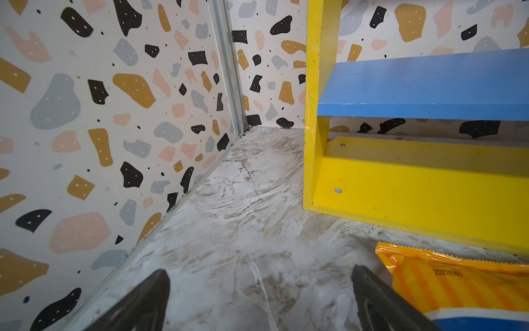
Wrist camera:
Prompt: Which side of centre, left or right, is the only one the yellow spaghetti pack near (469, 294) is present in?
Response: right

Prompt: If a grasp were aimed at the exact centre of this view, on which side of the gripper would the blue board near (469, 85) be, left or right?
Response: right

